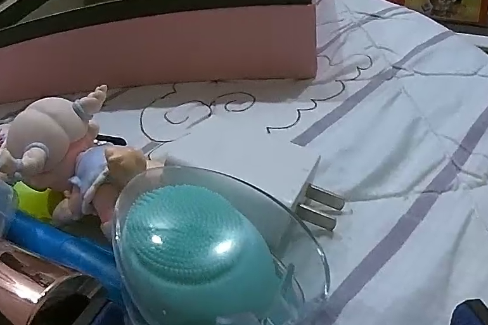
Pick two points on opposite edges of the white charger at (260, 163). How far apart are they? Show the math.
True span ~ 6.8 cm
Edge pixels: (185, 133), (341, 197)
Apparent span = sqrt((341 - 185)**2 + (197 - 133)**2) = 169 px
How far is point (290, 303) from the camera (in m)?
0.114
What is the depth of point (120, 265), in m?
0.103
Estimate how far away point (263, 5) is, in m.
0.196
